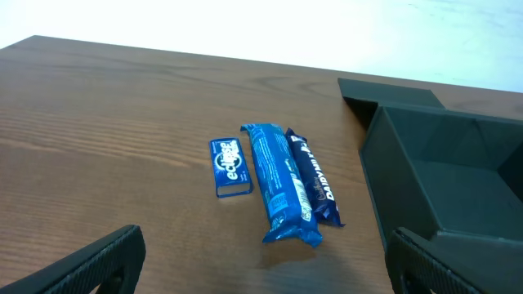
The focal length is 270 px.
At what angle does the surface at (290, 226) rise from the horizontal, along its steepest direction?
80°.
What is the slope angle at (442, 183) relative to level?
0°.
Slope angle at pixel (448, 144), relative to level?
89°.
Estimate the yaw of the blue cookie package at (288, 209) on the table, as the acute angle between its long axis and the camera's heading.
16°.
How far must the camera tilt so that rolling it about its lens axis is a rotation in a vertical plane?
40°.
